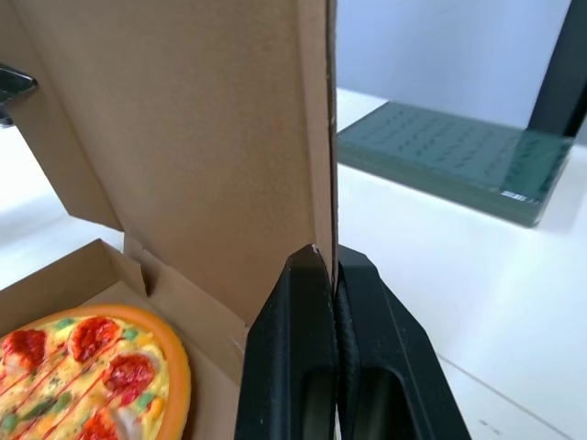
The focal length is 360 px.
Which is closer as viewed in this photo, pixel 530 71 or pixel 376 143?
pixel 376 143

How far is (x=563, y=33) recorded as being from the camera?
1.909 feet

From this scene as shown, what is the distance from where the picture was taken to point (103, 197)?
0.943ft

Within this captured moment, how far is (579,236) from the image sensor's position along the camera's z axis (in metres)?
0.339

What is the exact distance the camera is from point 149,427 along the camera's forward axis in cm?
19.4

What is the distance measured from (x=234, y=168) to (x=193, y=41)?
0.136 ft

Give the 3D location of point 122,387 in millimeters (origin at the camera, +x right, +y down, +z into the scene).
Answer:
(-101, 99, 212)

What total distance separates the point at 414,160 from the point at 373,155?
48mm

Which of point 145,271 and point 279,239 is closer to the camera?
point 279,239

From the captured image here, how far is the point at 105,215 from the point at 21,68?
118mm

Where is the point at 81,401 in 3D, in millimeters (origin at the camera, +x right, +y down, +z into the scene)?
(-124, 106, 209)

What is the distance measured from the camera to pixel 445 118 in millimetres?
505

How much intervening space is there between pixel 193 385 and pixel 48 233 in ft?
0.856

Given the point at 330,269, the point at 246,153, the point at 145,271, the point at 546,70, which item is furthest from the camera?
the point at 546,70

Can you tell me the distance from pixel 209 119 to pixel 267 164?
30mm

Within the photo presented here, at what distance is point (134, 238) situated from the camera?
0.980 ft

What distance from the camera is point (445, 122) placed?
1.626ft

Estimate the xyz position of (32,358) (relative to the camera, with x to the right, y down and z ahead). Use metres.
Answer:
(-0.167, 0.089, 0.229)

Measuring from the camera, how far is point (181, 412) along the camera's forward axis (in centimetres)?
20.2

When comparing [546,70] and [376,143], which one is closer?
[376,143]

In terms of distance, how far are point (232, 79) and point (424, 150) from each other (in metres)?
0.372

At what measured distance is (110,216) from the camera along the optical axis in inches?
11.72

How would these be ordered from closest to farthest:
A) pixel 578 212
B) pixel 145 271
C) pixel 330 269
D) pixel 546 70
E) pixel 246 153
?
1. pixel 330 269
2. pixel 246 153
3. pixel 145 271
4. pixel 578 212
5. pixel 546 70
